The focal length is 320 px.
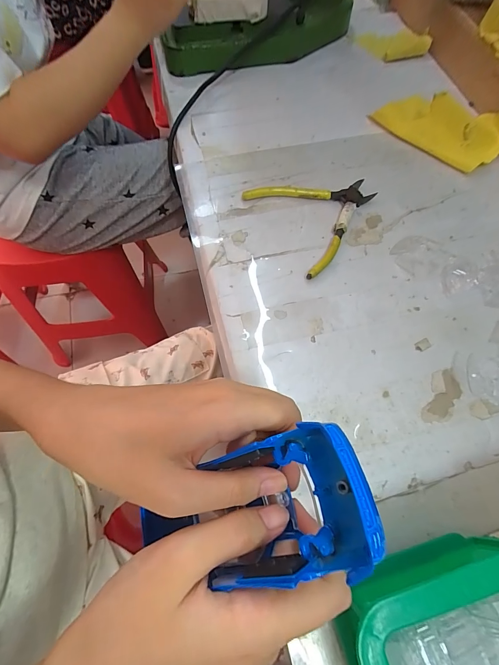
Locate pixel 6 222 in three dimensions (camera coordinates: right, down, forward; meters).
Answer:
(-0.408, -0.185, 0.539)

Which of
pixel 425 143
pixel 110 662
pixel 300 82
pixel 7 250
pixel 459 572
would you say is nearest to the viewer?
pixel 110 662

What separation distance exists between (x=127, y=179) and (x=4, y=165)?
172 millimetres

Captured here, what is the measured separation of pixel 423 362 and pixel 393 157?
0.932 ft

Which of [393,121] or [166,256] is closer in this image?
[393,121]

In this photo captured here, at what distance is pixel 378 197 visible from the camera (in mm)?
390

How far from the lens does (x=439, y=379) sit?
0.990 ft

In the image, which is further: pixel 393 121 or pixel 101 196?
pixel 101 196

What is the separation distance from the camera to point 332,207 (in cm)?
38.1

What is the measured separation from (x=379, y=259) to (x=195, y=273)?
3.115 ft

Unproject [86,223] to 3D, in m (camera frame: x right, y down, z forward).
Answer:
(-0.291, -0.196, 0.572)

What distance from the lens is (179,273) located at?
1.22 meters

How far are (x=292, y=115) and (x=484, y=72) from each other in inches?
11.12

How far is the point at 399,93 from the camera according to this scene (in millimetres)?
516

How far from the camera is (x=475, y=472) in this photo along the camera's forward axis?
0.27m

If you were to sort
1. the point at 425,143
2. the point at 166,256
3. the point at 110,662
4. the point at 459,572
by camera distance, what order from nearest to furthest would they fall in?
the point at 110,662
the point at 459,572
the point at 425,143
the point at 166,256

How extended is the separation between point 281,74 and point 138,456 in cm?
58.7

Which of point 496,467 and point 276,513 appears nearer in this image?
point 276,513

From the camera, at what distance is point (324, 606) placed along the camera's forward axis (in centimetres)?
12.8

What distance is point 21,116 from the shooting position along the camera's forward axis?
1.192ft

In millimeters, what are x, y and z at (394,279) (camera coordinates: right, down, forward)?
(158, -57, 348)

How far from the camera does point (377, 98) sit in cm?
50.6

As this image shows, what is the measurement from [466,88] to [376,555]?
665 millimetres
